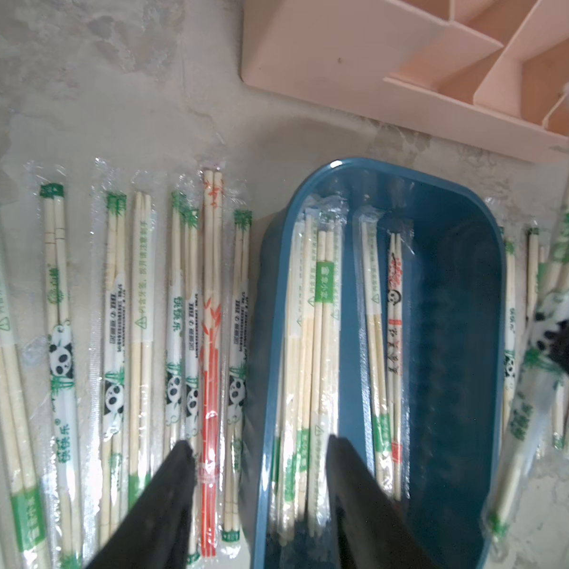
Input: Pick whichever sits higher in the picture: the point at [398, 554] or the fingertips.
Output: The fingertips.
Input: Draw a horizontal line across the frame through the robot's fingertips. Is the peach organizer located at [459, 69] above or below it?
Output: Above.
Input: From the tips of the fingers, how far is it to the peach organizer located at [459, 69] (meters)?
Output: About 0.269m.
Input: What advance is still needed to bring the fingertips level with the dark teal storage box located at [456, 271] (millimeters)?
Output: About 138mm.
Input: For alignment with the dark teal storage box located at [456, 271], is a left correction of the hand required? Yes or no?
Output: No.
